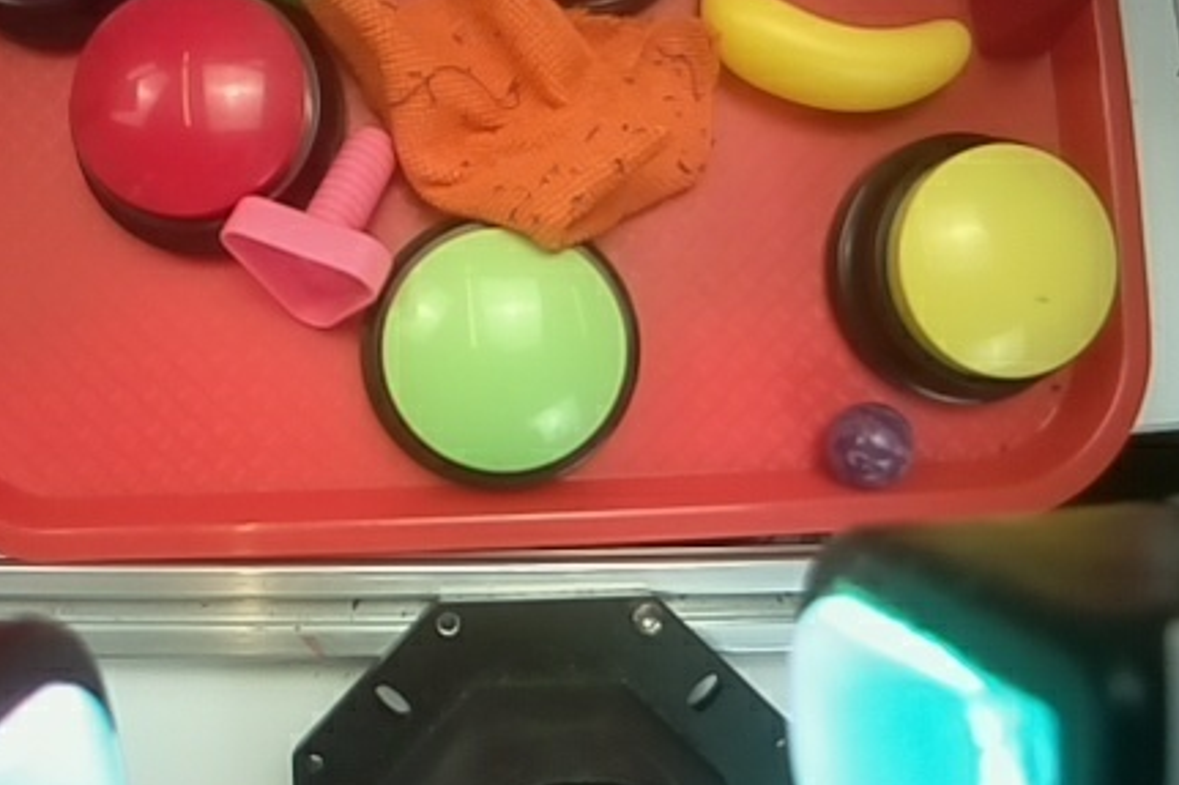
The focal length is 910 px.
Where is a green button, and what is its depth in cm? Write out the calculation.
Position in the image: (501, 346)
Opposite edges: (381, 351), (630, 351)
Span in pixels = 630 - 381 = 249 px
Physical span ≈ 7.2 cm
Depth = focal length × physical span / span in pixels = 910 × 7.2 / 249 = 26.3 cm
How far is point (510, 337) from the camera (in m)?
0.26
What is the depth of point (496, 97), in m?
0.27
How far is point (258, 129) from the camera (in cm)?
25.6
